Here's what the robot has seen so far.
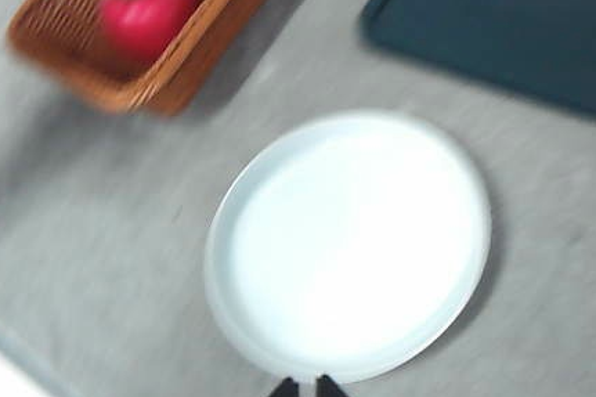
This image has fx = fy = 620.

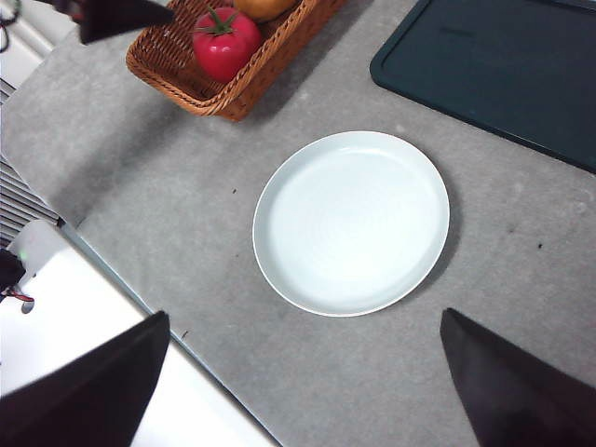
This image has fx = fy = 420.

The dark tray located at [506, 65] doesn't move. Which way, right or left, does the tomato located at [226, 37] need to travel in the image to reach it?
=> Right
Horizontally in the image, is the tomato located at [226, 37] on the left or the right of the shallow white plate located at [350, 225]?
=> Left
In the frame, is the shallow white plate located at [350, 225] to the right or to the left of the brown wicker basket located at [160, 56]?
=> Right
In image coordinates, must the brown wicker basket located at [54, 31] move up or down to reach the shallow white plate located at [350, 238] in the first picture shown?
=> Down
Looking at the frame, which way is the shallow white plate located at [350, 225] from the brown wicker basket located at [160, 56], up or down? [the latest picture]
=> Down
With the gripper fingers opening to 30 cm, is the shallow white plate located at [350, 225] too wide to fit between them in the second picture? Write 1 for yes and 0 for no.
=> 0
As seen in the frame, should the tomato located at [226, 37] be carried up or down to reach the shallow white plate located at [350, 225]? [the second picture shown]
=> Down
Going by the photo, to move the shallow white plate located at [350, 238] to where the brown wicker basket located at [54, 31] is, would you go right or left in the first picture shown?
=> Left
